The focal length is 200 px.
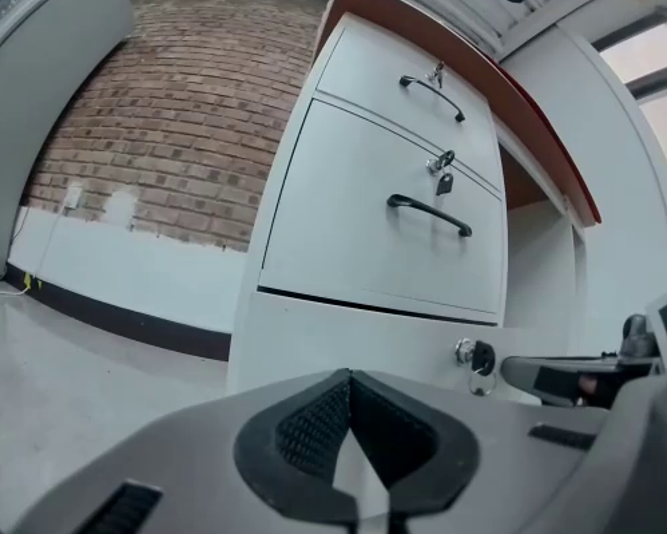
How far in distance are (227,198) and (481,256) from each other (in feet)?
2.48

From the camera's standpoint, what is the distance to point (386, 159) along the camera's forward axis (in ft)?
0.61

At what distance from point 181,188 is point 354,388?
2.760 feet

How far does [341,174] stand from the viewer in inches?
6.63

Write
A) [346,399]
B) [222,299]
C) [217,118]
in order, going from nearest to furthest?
[346,399], [222,299], [217,118]

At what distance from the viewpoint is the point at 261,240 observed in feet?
0.47

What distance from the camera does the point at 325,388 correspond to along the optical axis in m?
0.09

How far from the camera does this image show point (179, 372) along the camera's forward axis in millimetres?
486

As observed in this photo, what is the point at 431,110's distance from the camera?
0.707ft

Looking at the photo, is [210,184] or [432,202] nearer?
[432,202]

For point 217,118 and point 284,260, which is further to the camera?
point 217,118

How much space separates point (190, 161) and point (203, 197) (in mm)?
166

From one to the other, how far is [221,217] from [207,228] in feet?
0.19

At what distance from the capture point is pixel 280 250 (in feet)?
0.49

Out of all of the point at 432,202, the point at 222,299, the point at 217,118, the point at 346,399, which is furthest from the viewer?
the point at 217,118

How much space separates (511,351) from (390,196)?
0.629 ft

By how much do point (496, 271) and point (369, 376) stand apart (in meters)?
0.25

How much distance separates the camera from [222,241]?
2.136ft

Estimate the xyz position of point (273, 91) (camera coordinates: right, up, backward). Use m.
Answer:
(-0.282, 0.794, -0.737)

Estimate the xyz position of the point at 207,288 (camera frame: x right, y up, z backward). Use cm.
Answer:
(-40.7, -6.8, -59.9)

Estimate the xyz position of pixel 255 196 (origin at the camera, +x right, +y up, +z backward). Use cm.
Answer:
(-28.4, 25.8, -69.5)

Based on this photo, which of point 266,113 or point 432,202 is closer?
point 432,202

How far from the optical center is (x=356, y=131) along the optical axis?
0.580ft
